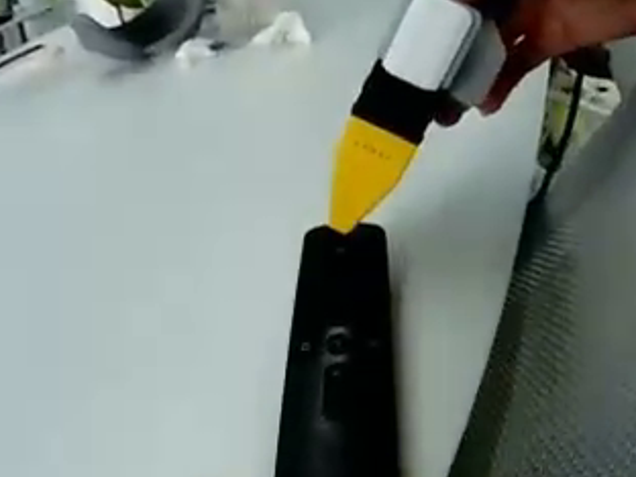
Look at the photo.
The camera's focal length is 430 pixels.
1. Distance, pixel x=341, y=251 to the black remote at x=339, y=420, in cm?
7.4 cm
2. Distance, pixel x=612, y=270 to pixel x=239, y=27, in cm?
48.6 cm
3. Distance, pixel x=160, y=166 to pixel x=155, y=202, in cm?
4.3 cm
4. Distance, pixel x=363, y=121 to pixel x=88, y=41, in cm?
43.4 cm
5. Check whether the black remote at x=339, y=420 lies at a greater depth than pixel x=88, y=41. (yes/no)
no
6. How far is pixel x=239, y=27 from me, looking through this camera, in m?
0.483 m
